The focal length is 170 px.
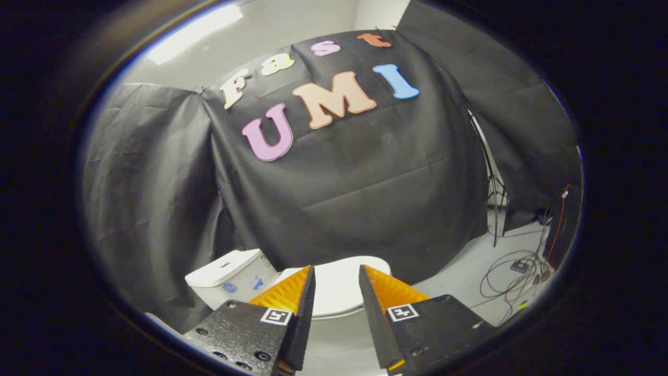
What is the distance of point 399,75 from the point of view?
63.5 cm

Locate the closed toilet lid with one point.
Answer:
(336, 284)

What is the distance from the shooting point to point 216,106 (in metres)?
0.867

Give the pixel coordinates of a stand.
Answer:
[490, 193]

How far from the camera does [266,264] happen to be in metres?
0.616

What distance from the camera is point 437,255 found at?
0.657 m

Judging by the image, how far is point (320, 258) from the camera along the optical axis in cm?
72.9

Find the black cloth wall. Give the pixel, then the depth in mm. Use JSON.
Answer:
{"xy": [365, 198], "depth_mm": 695}

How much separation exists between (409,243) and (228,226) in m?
0.874

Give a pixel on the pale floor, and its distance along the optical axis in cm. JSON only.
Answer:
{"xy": [464, 277], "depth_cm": 44.8}

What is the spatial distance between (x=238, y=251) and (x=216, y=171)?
53.7 cm

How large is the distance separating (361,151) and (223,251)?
0.819m

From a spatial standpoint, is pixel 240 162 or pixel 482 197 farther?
pixel 240 162

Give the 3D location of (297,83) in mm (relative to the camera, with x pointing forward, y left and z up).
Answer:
(724, 228, 691)

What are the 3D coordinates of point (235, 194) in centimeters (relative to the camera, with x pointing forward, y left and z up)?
(76.2, 54.4, -1.4)

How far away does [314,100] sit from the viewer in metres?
0.711

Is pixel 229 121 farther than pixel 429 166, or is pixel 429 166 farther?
pixel 229 121

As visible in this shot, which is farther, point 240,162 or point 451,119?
point 240,162

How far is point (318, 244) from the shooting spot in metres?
0.729

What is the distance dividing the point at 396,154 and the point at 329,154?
0.290m

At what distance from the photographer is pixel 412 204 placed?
2.188ft
